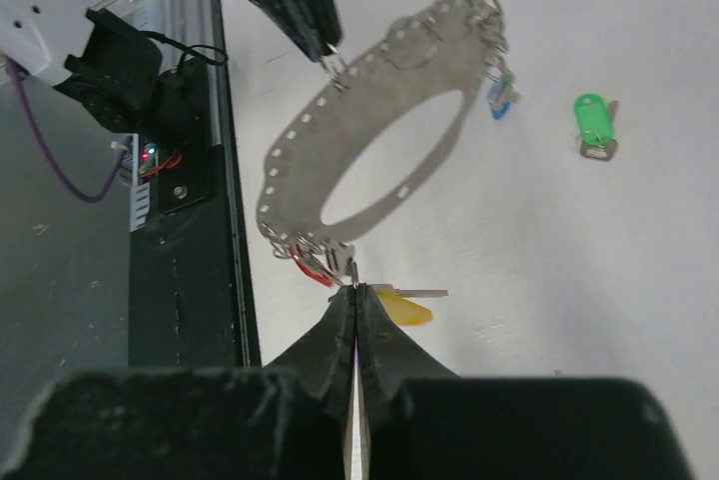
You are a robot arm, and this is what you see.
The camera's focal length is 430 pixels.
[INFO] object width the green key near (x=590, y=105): 0.9 inches
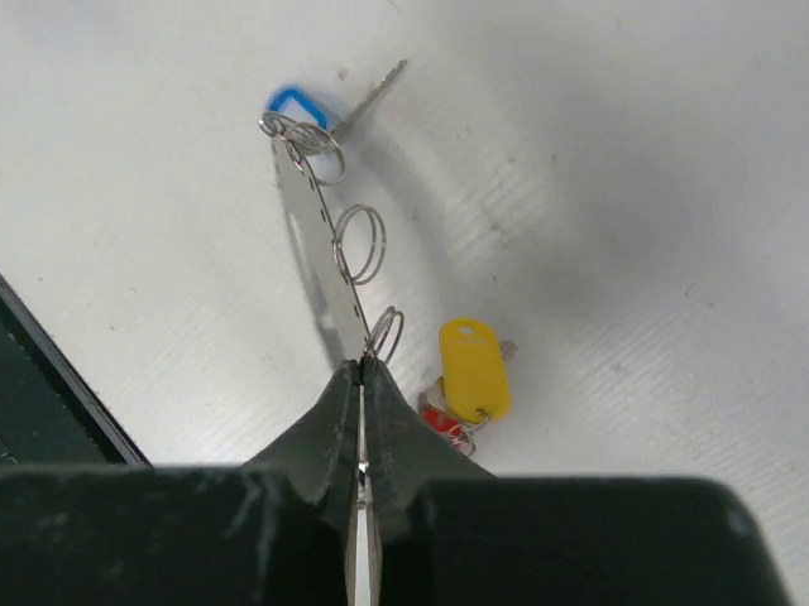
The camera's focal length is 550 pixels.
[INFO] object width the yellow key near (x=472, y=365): 1.1 inches
